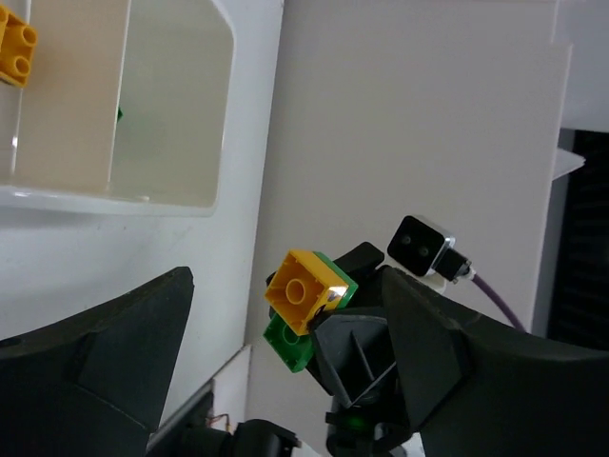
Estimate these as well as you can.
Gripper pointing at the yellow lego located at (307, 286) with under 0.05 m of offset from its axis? Yes.
